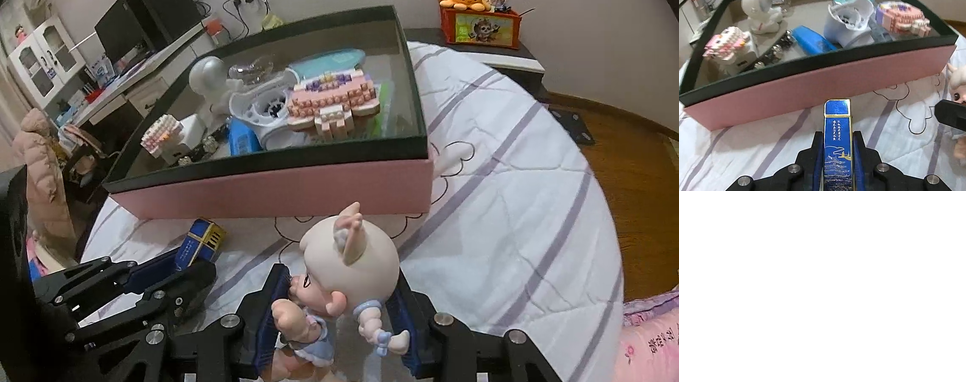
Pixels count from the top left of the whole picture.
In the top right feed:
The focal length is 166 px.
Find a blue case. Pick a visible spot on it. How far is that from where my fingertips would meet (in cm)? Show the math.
Where the fingertips would meet: pixel (835, 137), depth ≈ 13.1 cm
Blue case: pixel (810, 42), depth ≈ 17.3 cm
Forward = object depth − fingertip depth = 17.3 − 13.1 = 4.2 cm
Right of the fingertips ≈ -2.7 cm
Down from the fingertips ≈ -9.1 cm
Total distance = √(forward² + right² + down²) = √(4.2² + (-2.7)² + (-9.1)²) = 10.4 cm
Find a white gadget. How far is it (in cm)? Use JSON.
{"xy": [851, 22], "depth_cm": 17.4}
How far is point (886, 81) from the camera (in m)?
0.154
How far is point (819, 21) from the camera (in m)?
0.228
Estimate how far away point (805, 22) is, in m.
0.227
